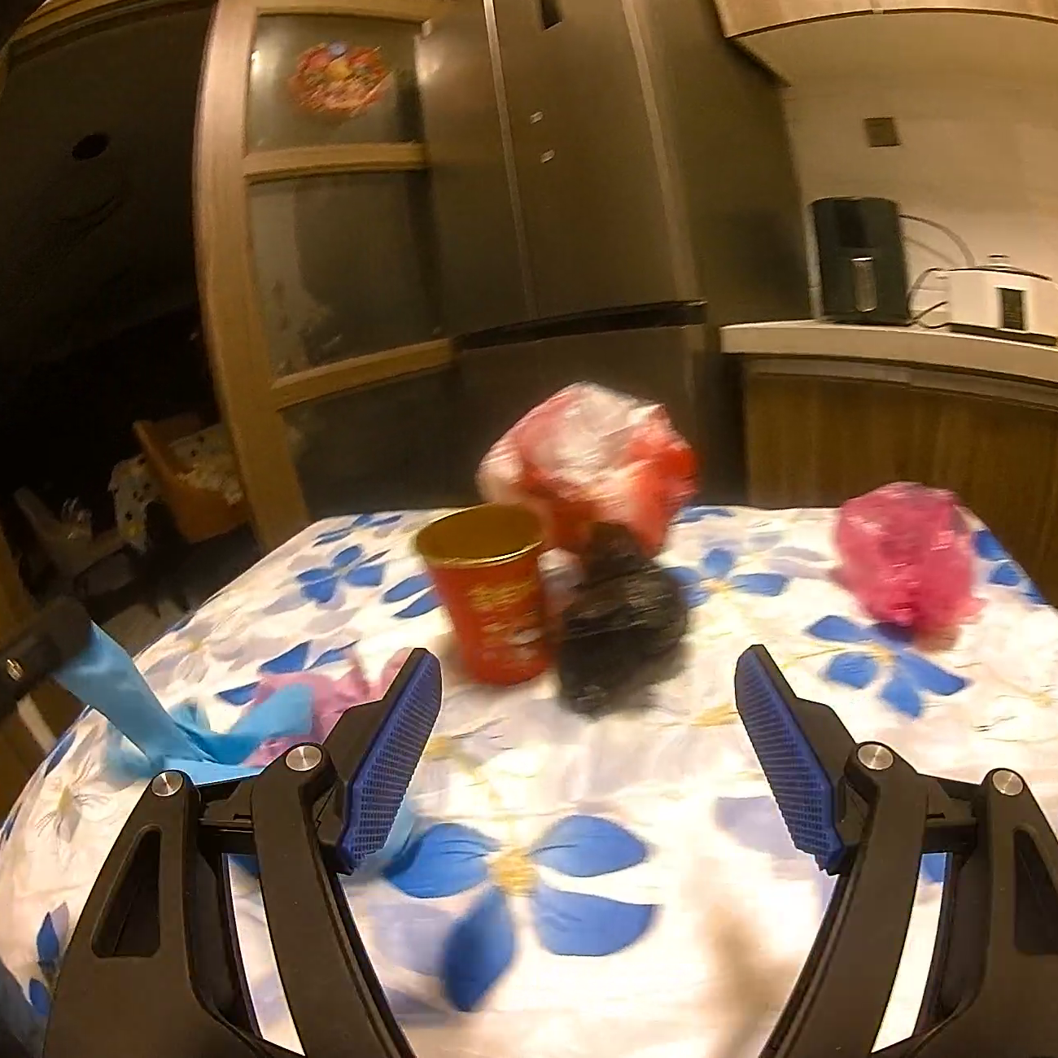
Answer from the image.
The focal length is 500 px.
Q1. How long would the red cup be if I held it up to a ruler? A rough figure will do. Don't use digits.
A1. ten centimetres

